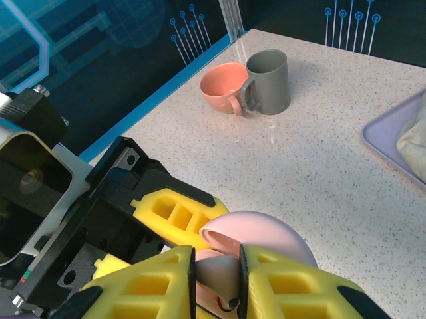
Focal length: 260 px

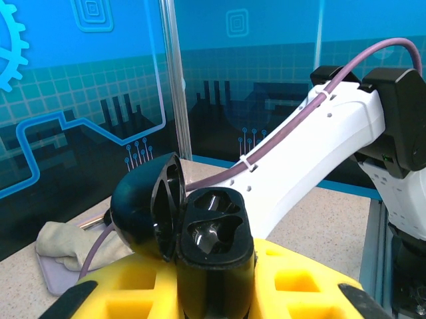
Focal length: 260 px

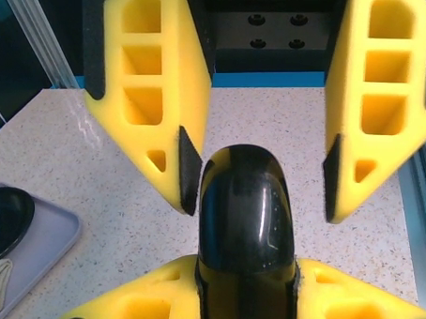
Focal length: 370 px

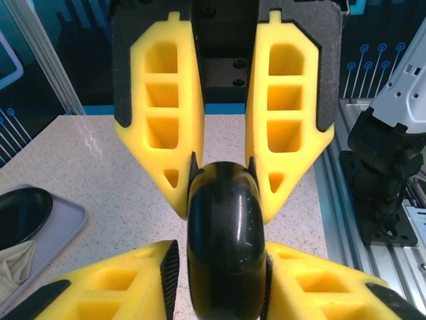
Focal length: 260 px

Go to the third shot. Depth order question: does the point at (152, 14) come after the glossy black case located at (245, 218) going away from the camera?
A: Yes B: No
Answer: A
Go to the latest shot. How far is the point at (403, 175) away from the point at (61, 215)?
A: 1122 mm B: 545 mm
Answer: B
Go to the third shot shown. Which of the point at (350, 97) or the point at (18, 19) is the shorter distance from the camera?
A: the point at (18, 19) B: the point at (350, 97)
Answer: B
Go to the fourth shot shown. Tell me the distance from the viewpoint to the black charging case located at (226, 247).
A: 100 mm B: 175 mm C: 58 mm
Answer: C
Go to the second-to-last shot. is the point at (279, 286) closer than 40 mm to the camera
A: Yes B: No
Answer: B
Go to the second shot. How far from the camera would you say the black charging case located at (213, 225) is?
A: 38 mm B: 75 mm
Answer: B
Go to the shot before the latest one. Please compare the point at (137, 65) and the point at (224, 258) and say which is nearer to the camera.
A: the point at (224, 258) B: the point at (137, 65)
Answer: A
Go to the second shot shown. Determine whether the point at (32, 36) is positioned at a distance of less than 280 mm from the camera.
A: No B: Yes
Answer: A
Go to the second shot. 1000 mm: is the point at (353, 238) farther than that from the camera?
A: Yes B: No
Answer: B
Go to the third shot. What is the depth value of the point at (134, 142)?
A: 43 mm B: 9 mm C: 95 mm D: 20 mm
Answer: C
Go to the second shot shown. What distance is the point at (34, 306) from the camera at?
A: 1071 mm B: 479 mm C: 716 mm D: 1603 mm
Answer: B
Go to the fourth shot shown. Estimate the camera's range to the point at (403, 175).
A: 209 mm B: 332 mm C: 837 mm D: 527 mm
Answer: B
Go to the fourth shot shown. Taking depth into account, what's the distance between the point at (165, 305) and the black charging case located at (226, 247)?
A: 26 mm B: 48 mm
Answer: A
